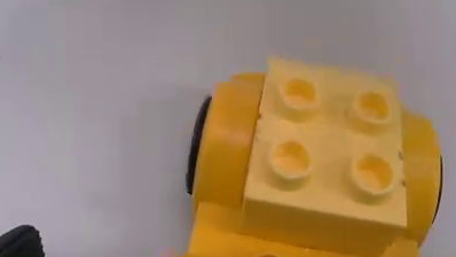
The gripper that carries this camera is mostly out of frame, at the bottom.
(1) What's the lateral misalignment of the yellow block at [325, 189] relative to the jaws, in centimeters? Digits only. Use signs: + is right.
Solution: 1.3
